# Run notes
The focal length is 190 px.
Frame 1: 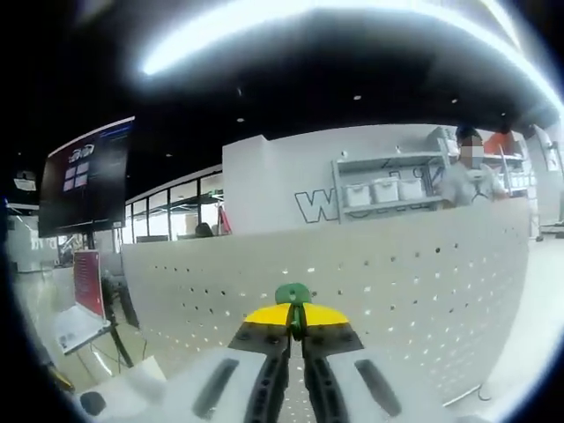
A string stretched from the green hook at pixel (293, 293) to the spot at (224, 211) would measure 9.3 feet.
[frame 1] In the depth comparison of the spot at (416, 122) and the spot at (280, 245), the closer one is the spot at (280, 245).
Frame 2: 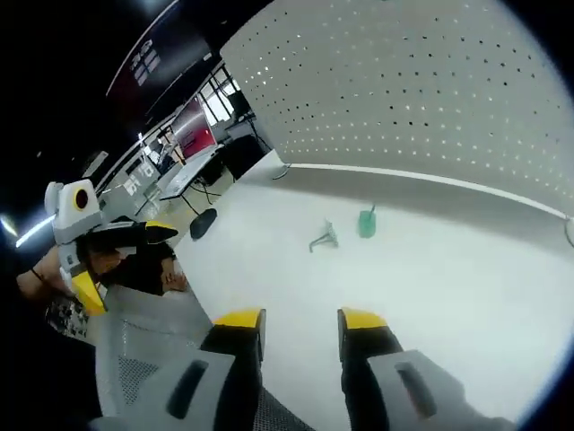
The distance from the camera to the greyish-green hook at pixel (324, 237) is 0.9 feet.
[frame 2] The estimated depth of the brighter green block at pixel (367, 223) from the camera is 0.8 feet.
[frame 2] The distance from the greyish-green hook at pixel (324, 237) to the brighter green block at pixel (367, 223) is 0.2 feet.
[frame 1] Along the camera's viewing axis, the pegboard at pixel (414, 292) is 0.5 feet out.
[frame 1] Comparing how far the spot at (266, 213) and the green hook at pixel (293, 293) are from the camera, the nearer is the green hook at pixel (293, 293).
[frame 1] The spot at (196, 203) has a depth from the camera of 12.6 feet.
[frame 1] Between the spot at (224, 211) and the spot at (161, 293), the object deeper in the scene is the spot at (224, 211).
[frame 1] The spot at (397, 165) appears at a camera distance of 7.4 feet.
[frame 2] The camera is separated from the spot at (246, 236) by 1.2 feet.
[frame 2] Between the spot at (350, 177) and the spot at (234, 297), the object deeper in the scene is the spot at (350, 177).
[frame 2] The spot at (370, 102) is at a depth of 0.8 feet.
